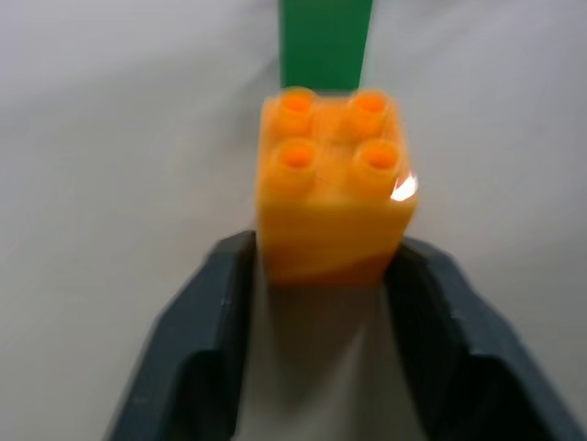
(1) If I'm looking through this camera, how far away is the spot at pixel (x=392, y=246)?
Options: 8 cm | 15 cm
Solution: 8 cm
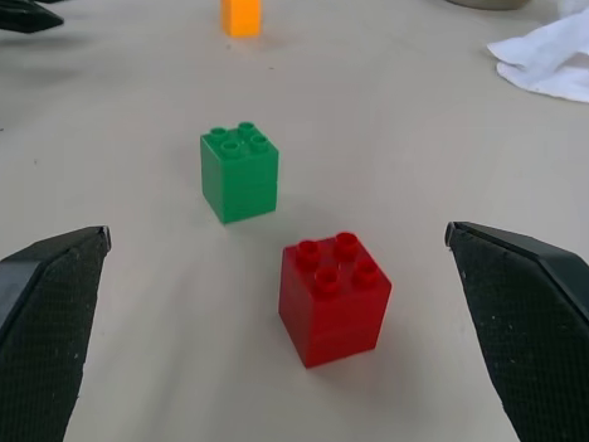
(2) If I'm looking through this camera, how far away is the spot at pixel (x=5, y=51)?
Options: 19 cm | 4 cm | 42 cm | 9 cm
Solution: 42 cm
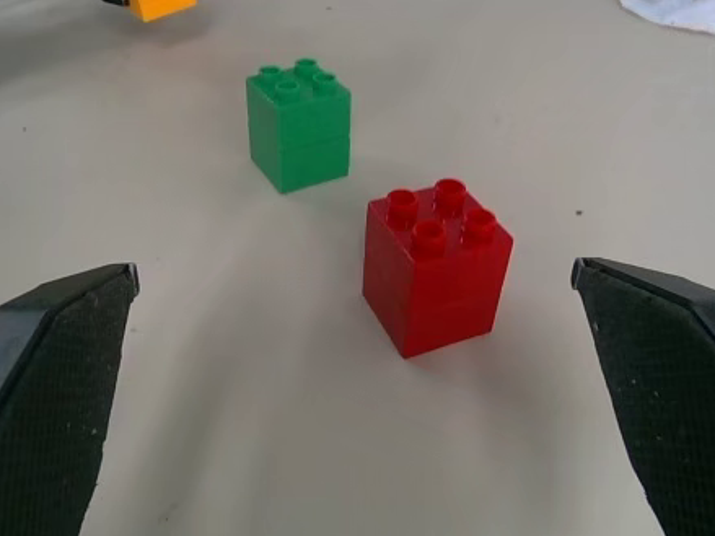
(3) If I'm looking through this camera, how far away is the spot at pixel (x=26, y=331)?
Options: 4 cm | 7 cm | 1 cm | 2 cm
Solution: 7 cm
